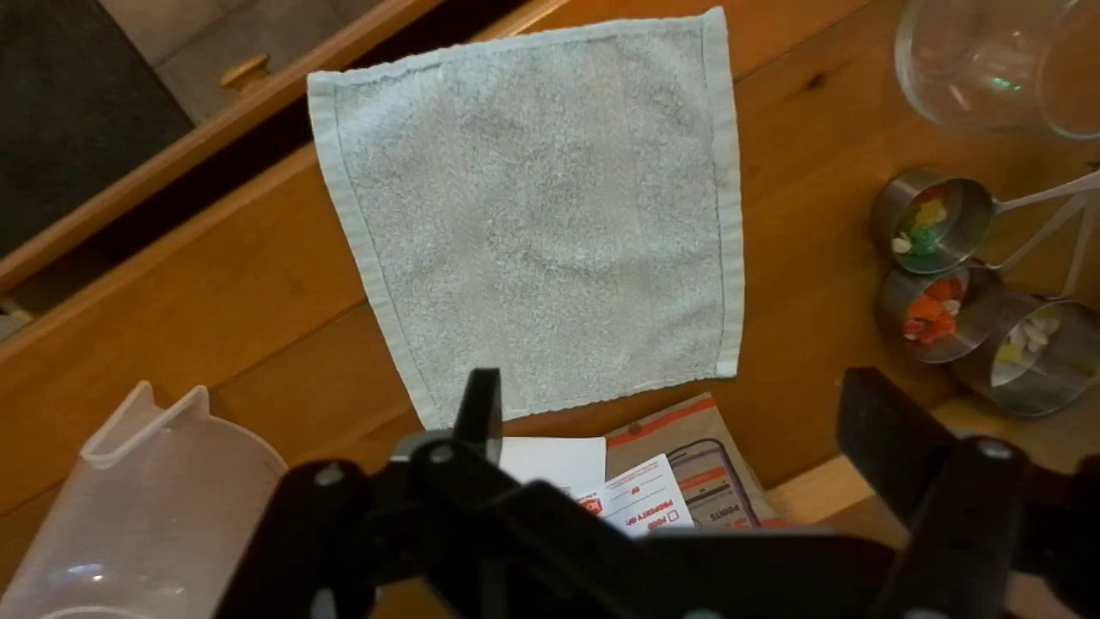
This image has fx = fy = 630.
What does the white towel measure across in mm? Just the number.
233
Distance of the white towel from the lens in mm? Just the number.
372
